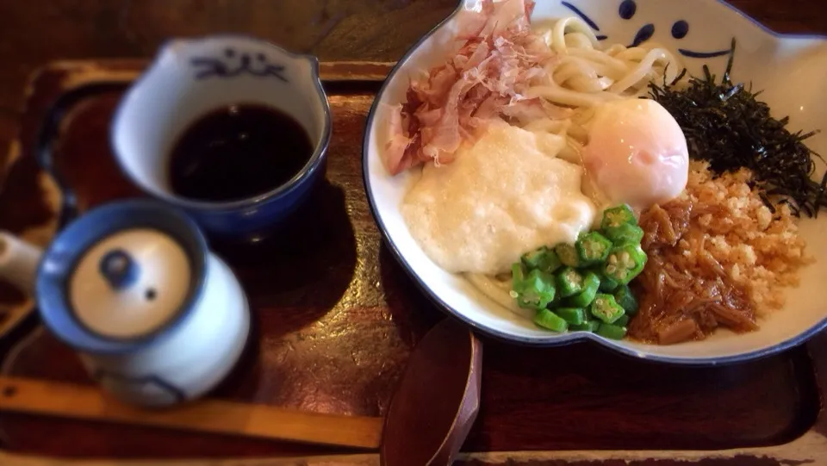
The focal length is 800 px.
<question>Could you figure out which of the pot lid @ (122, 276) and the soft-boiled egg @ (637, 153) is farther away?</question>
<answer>The soft-boiled egg, it's more distant.</answer>
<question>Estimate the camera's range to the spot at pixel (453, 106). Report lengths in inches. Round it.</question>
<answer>Maybe 15 in.</answer>
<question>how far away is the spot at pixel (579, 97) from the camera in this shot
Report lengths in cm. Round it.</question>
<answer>Somewhere near 40 cm.</answer>
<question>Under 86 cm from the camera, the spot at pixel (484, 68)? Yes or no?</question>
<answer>Yes.</answer>
